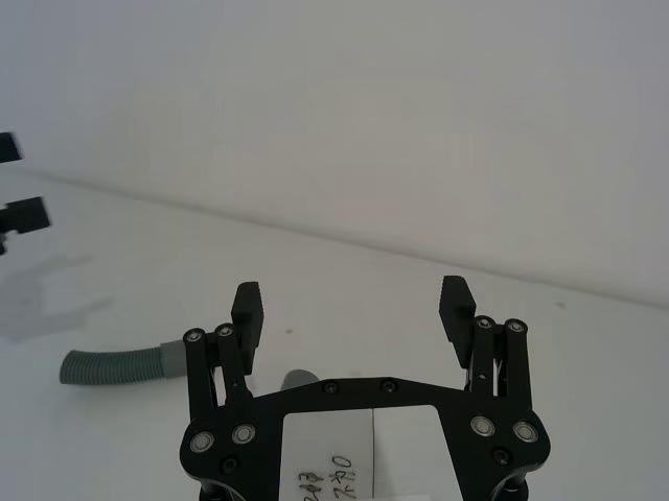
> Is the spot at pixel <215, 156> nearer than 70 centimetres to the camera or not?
Yep
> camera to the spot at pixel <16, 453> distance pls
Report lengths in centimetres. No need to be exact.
Looks like 25 centimetres.
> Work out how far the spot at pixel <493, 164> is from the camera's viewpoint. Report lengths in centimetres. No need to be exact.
It's roughly 37 centimetres from the lens.
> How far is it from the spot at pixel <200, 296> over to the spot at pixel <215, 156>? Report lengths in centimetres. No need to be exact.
Estimated: 17 centimetres.
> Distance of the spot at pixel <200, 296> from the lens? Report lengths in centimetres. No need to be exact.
Roughly 37 centimetres.
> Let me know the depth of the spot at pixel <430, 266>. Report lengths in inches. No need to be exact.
Maybe 17 inches.
